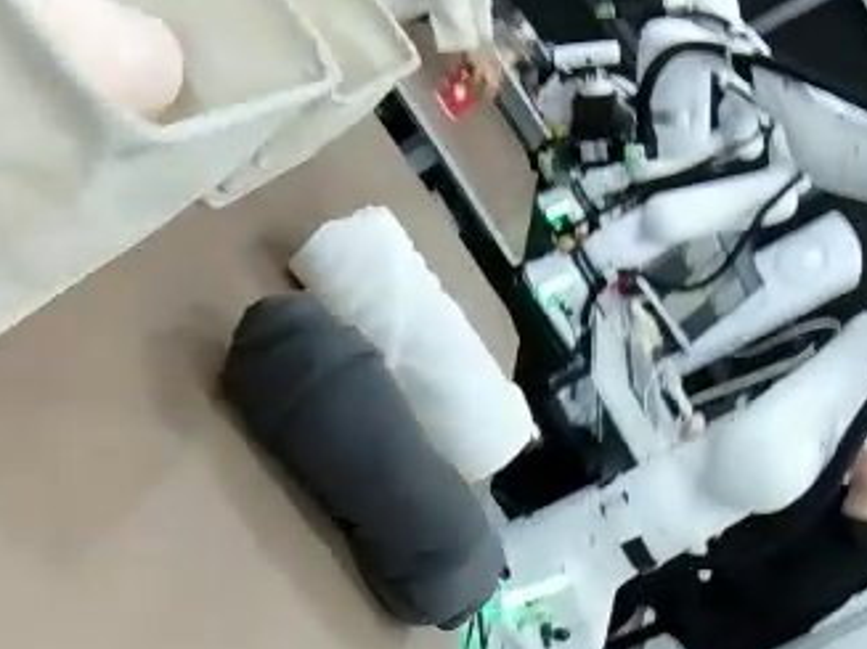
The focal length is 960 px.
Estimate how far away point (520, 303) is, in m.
2.017
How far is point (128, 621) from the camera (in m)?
0.365
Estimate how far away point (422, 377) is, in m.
0.659
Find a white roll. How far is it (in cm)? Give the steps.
Position in the image: (359, 263)
Opposite edges: (326, 222), (513, 453)
Span in the image = √((513 − 326)² + (453 − 222)²) = 297 px
Physical span ≈ 20.9 cm
Distance = focal length × physical span / span in the image = 960 × 20.9 / 297 = 67.6 cm
